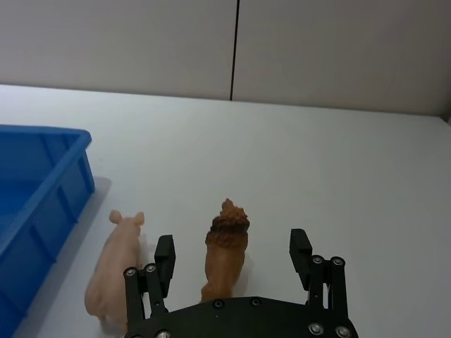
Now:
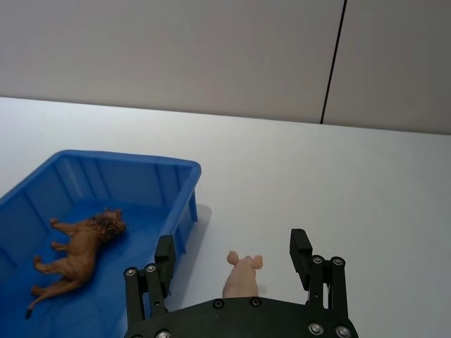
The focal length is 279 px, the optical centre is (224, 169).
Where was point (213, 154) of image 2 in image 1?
[119, 129]
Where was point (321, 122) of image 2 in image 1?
[230, 98]
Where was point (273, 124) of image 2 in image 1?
[183, 100]
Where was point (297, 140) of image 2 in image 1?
[205, 114]
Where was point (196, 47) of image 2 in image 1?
[98, 19]
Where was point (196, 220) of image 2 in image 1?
[93, 192]
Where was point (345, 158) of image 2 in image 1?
[247, 129]
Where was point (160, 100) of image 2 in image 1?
[64, 76]
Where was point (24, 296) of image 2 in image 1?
out of view
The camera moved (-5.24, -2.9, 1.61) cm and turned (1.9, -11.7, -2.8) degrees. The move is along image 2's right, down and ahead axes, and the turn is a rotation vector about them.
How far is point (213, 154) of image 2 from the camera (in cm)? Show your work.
Match in image 1: (119, 129)
Lens distortion: small
Without the rotation = (119, 129) rotated by (-1.9, 11.7, 2.8) degrees = (182, 137)
Shift in x = 182 − 213 = -31 px
Pixels from centre = 182 − 224 = -42 px
Depth = (focal length × move right − pixels from centre × move ahead) ÷ shift = (279 × (-5.24) − (-42) × 1.61) ÷ (-31) = (-1461.96 − (-67.62)) ÷ (-31) = -1394.34 ÷ (-31) = 45.0 cm
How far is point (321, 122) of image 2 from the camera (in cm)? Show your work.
Match in image 1: (230, 98)
Lens distortion: small
Without the rotation = (230, 98) rotated by (-1.9, 11.7, 2.8) degrees = (291, 108)
Shift in x = 291 − 321 = -30 px
Pixels from centre = 291 − 224 = 67 px
Depth = (focal length × move right − pixels from centre × move ahead) ÷ shift = (279 × (-5.24) − 67 × 1.61) ÷ (-30) = (-1461.96 − 107.87) ÷ (-30) = -1569.83 ÷ (-30) = 52.3 cm
